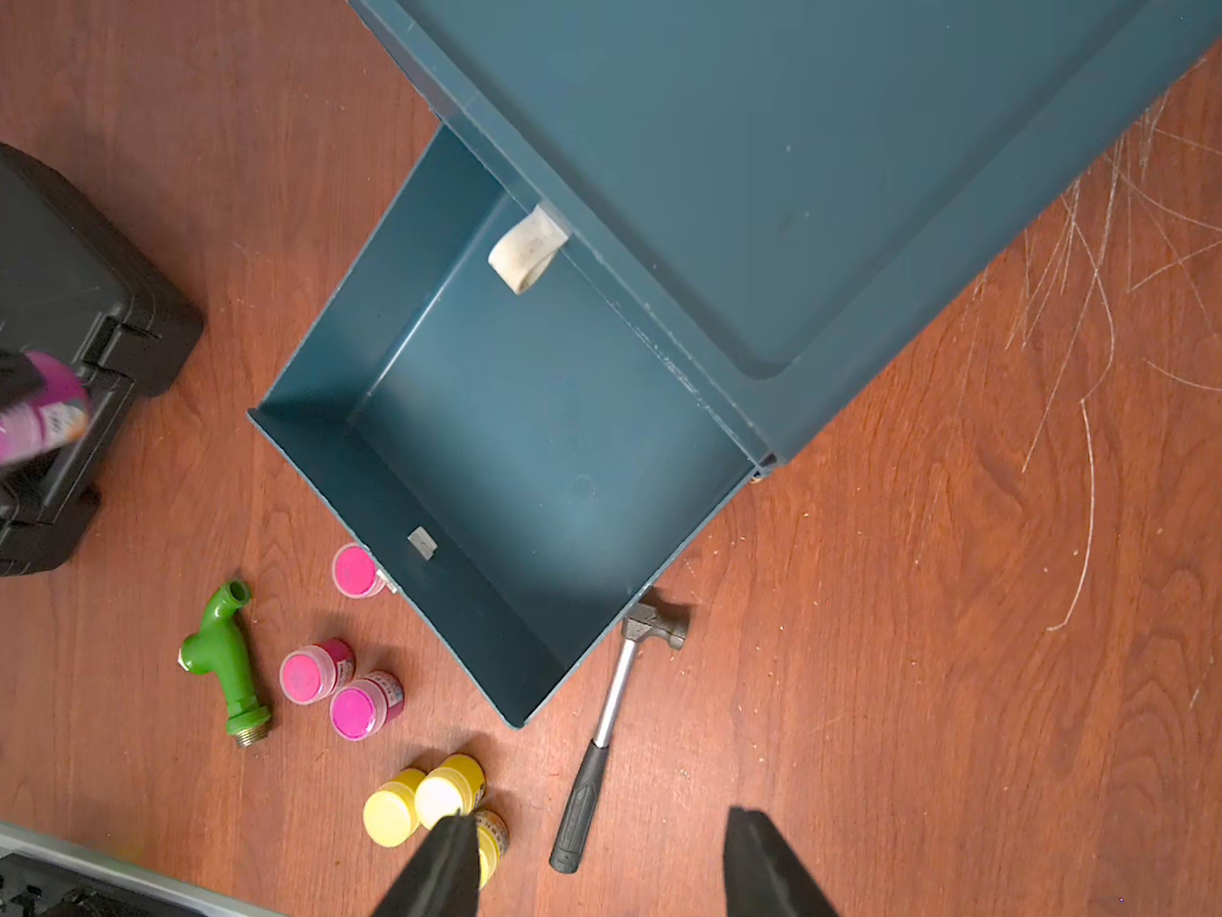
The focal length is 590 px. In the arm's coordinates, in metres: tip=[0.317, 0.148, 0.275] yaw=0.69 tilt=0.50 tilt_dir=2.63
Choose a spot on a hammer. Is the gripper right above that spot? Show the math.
Hammer: pixel (648, 625)
Where the gripper would land: (693, 608)
Gap right in the picture ≈ -0.025 m
Gap up in the picture ≈ -0.008 m
Picture right, in the arm's axes = (cos(yaw), sin(yaw)) = (cos(0.69), sin(0.69)) = (0.771, 0.637)
Picture up, in the arm's axes = (-sin(yaw), cos(yaw)) = (-0.637, 0.771)
Move = gap right × picture right + gap up × picture up = -0.025 × (0.771, 0.637) + (-0.008) × (-0.637, 0.771) = (-0.014, -0.022) m
New position = tip + move = (0.317, 0.148) + (-0.014, -0.022) = (0.303, 0.126) m
Length of the move = √((-0.014)² + (-0.022)²) = 0.026 m
Lined up (within 0.02 m)? 0.026 ≥ 0.02, so no
